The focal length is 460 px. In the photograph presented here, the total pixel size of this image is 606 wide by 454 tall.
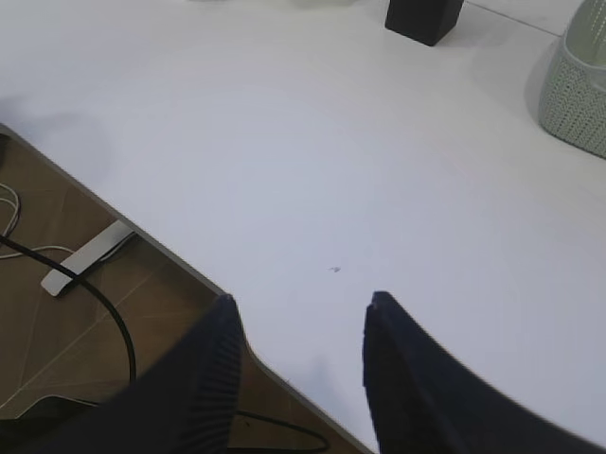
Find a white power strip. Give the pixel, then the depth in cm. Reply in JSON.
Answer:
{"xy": [86, 256], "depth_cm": 123.6}

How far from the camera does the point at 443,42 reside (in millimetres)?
609

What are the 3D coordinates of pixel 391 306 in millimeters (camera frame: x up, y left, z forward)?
(-23, -20, 108)

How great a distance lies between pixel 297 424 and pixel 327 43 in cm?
82.6

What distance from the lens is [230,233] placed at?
403 millimetres

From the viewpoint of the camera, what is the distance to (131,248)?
1.30m

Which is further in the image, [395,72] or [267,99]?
[395,72]

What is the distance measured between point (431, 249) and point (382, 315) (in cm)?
31.3

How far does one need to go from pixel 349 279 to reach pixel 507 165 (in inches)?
8.55

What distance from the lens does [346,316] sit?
0.36 m

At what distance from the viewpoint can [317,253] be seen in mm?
393

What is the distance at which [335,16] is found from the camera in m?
0.64

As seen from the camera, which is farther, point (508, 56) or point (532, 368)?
point (508, 56)

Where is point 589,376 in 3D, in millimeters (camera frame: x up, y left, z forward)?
(-121, -205, 337)

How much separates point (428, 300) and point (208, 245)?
0.19 meters

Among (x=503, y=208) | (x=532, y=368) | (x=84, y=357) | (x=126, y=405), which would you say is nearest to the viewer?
(x=126, y=405)

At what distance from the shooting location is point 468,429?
0.06 metres

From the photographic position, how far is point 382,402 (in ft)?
0.34
